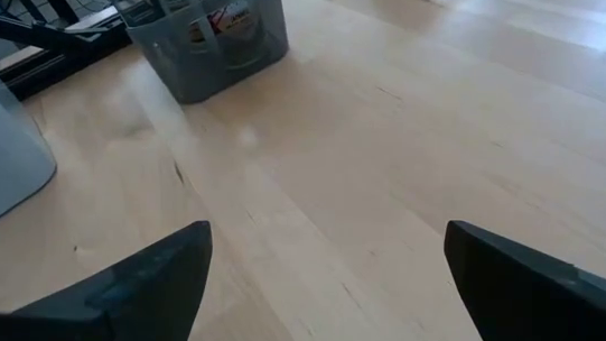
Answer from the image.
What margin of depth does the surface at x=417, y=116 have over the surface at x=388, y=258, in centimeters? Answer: about 6.9 centimeters
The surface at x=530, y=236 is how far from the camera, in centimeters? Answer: about 18.7 centimeters
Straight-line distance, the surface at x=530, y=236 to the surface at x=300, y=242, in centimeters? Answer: about 12.3 centimeters
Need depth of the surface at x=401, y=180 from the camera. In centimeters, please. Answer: about 23.3 centimeters
